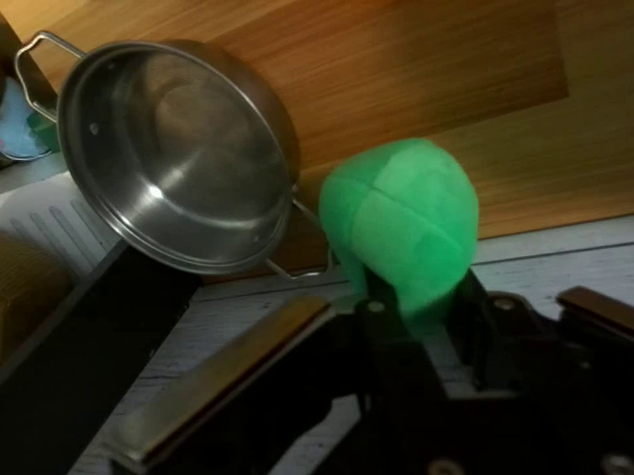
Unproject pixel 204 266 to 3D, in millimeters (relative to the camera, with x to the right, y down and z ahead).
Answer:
(-55, 14, 241)

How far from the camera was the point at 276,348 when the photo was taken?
0.357ft

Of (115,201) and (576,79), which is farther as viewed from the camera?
(115,201)

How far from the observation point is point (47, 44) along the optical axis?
241 millimetres

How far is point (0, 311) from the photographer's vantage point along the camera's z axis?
0.268 metres

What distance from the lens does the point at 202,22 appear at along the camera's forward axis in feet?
0.711

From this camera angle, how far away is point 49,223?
30.4 cm

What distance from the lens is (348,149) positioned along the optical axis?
231 millimetres

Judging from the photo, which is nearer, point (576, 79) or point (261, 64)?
point (576, 79)

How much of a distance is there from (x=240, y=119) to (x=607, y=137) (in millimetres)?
158

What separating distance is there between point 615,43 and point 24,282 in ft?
1.023

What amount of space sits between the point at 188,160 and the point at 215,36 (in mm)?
60

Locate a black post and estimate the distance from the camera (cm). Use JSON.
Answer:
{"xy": [90, 357], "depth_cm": 22.9}

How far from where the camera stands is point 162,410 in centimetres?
9.2

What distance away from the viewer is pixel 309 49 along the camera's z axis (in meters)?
0.212

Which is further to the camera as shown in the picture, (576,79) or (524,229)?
(524,229)

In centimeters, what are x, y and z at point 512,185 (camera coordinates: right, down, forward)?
(8.8, -2.3, 21.5)

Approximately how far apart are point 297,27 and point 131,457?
0.180 m

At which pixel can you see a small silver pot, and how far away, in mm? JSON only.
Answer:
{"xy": [188, 172], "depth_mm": 245}
